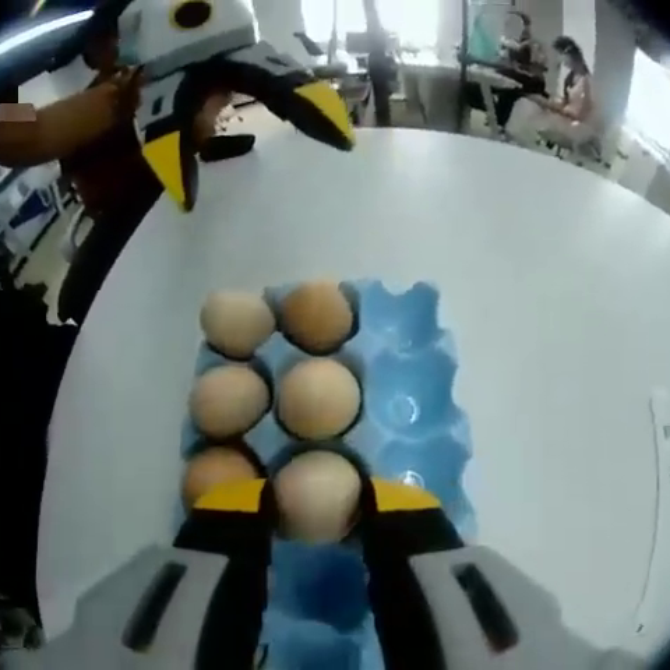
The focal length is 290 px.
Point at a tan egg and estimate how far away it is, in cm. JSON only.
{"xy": [318, 397], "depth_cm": 12.4}
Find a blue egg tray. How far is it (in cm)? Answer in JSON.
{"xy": [408, 436], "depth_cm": 13.1}
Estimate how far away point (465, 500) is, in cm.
10.8
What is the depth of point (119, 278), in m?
0.271
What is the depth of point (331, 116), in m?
0.109
